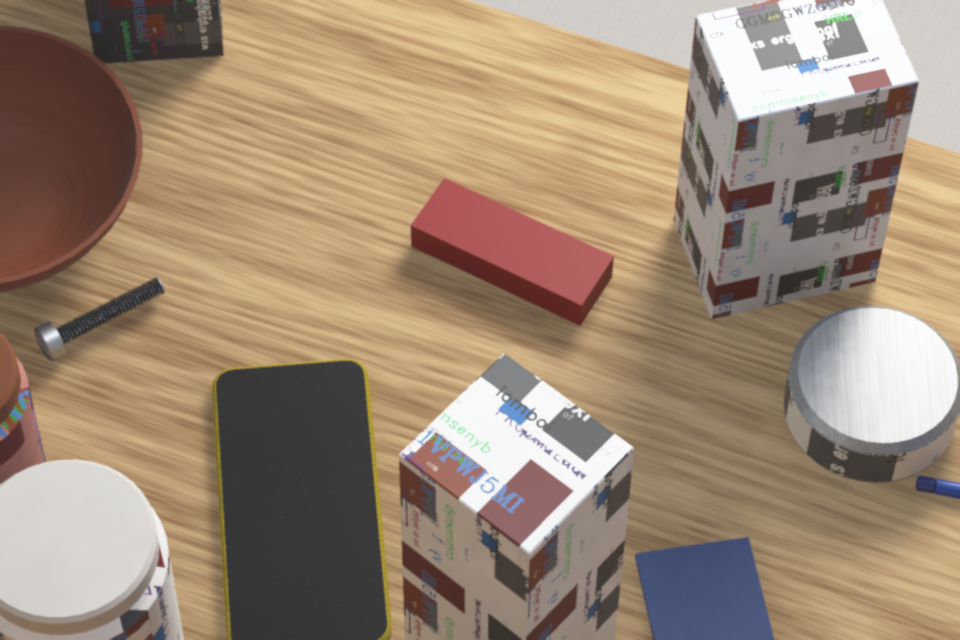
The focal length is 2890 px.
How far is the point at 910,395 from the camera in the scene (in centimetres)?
139.0

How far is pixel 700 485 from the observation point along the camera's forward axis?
1402mm

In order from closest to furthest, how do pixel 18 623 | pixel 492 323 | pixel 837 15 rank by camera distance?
pixel 18 623
pixel 837 15
pixel 492 323

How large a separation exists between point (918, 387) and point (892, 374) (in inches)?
0.55

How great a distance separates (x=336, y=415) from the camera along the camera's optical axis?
1.413 metres

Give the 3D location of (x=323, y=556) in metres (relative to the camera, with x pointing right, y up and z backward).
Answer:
(-0.074, -0.112, -1.370)

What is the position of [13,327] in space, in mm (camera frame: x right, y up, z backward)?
(-234, -4, -1450)

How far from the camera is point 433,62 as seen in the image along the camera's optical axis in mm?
1544

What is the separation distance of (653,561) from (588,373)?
0.368 feet

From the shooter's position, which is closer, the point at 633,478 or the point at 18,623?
the point at 18,623

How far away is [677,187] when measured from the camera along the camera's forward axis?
4.801 ft

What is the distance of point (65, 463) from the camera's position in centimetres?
126.8

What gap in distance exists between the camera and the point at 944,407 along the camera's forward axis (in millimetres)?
1387

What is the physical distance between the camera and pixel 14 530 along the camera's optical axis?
1.249 meters

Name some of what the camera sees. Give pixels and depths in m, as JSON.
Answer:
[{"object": "box", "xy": [791, 149], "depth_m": 1.348}, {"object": "bolt", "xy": [93, 319], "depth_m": 1.437}]

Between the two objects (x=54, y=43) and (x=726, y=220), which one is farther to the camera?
(x=54, y=43)

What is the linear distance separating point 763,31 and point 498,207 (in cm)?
19.1

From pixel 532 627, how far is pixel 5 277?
1.156ft
